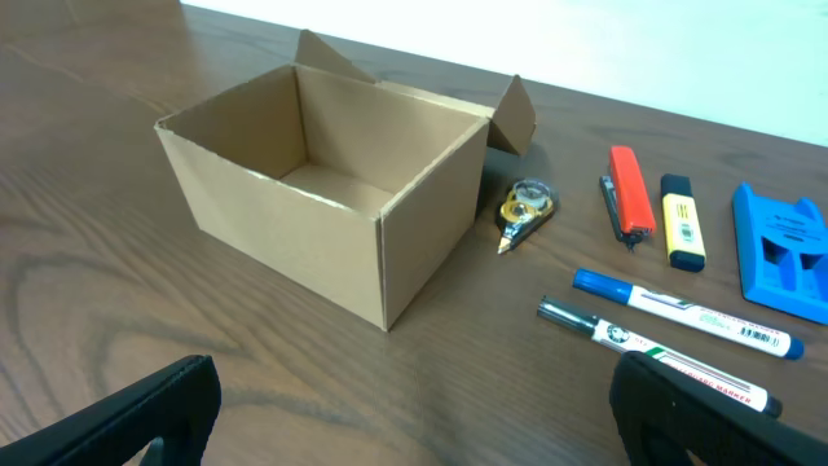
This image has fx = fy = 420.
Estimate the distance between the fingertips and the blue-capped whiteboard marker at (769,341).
28.5 centimetres
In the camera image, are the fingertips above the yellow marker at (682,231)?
no
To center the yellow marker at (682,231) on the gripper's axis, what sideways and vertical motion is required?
21.9 centimetres right, then 6.9 centimetres down
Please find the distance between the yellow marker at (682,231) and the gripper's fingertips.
33.0 centimetres
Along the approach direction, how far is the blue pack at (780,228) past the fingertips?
22.4 centimetres
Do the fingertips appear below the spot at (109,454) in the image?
no
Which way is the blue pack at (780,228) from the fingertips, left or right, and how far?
28.5 centimetres right
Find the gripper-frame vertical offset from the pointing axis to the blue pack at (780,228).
6.0 centimetres down
